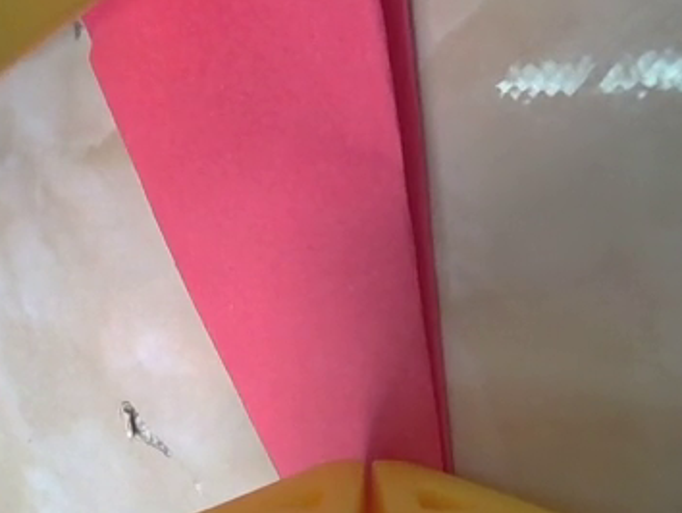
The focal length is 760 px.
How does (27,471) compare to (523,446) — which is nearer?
(523,446)

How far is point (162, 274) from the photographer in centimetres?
11.3

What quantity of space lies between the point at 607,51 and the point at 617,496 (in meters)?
0.044

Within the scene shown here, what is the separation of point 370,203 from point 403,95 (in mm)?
13

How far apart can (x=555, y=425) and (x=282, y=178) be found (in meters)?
0.042

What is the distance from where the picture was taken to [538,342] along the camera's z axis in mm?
77

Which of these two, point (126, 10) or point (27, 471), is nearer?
point (126, 10)

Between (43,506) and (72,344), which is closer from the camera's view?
(72,344)

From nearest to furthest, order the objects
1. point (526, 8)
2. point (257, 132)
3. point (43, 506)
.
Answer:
1. point (526, 8)
2. point (257, 132)
3. point (43, 506)

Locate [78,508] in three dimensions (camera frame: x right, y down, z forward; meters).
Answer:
(-0.049, 0.047, 0.147)

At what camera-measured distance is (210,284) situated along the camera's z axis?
0.345 ft

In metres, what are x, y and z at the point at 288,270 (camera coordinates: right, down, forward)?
(-0.006, 0.002, 0.095)

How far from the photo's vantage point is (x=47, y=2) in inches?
2.61

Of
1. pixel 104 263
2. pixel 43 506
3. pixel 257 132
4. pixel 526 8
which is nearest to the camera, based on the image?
pixel 526 8

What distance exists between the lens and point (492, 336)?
0.265 ft

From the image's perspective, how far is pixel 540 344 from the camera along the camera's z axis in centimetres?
7.7

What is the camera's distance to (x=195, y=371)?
4.49 inches

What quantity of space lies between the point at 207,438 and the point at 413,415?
1.59 inches

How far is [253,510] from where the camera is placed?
3.08 inches

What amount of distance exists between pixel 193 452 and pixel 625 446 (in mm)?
69

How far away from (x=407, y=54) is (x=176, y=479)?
80 millimetres

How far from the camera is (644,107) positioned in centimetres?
6.5

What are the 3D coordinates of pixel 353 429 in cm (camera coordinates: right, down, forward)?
(0.2, 2.1, 9.5)
